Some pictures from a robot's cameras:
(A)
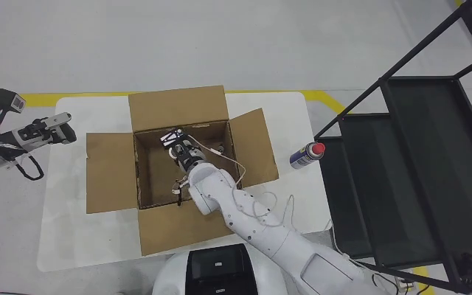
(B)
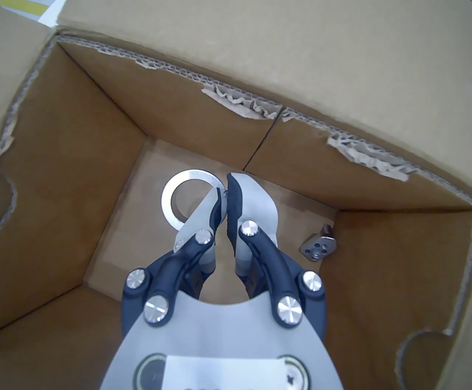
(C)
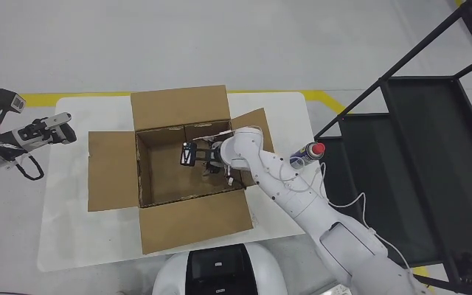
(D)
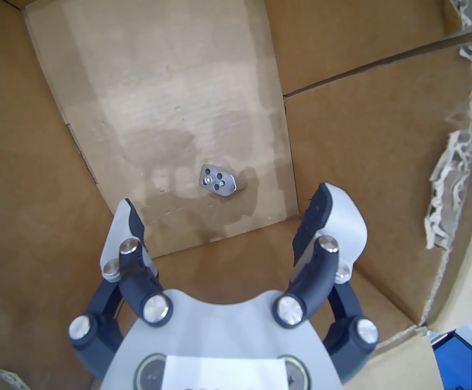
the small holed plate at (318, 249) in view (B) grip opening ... 3.1 centimeters.
